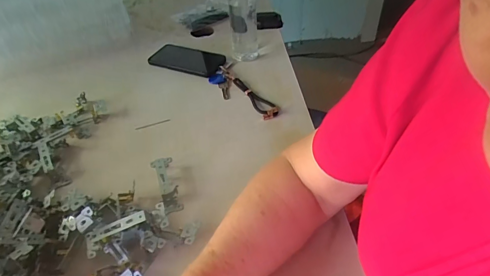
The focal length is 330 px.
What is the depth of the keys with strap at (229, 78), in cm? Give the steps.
Opposite edges: (215, 73), (273, 118)
True size ~ 14.3 cm
Apparent size = sqrt((273 - 215)**2 + (118 - 73)**2) = 73 px
Distance = focal length * true size / apparent size = 330 * 14.3 / 73 = 64.6 cm
